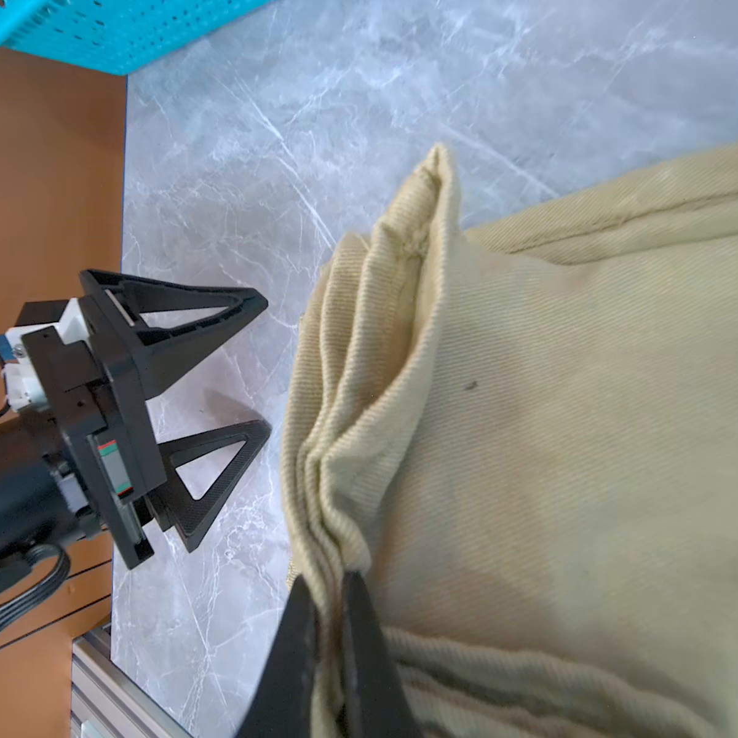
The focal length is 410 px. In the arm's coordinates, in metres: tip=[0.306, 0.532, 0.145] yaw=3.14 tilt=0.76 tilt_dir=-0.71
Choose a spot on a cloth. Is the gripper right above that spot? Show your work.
Cloth: at (737, 508)
Where the gripper would land: (488, 475)
Gap right in the picture ≈ 0.080 m
Gap up in the picture ≈ 0.011 m (measured parallel to the ground, though from here the point appears below the landing spot)
Picture right, in the arm's axes = (cos(yaw), sin(yaw)) = (cos(3.14), sin(3.14)) = (-1.000, 0.002)
Picture up, in the arm's axes = (-sin(yaw), cos(yaw)) = (-0.002, -1.000)
Move = gap right × picture right + gap up × picture up = 0.080 × (-1.000, 0.002) + 0.011 × (-0.002, -1.000) = (-0.080, -0.011) m
Target = tip + move = (0.306, 0.532) + (-0.080, -0.011) = (0.226, 0.521) m
Distance to move = √((-0.080)² + (-0.011)²) = 0.081 m
Lined up (within 0.02 m)? 0.081 ≥ 0.02, so no
